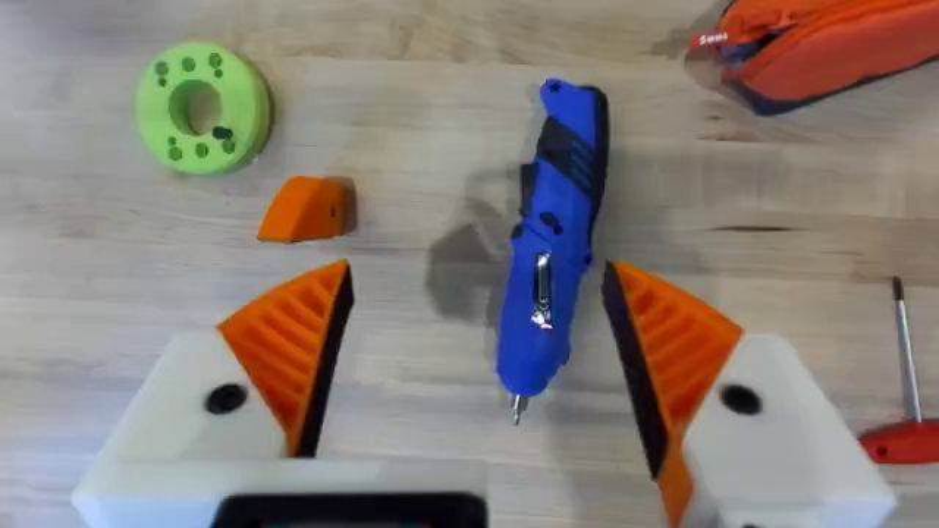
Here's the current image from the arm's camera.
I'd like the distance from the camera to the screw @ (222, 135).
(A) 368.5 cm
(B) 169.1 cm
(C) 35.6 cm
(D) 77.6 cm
(C)

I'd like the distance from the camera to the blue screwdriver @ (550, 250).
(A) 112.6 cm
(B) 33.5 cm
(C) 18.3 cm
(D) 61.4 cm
(B)

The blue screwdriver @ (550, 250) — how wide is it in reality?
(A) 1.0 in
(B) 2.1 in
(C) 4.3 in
(B)

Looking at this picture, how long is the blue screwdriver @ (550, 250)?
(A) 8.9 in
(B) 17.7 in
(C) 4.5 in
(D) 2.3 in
(A)

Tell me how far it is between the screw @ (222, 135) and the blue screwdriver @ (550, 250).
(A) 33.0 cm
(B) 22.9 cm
(B)

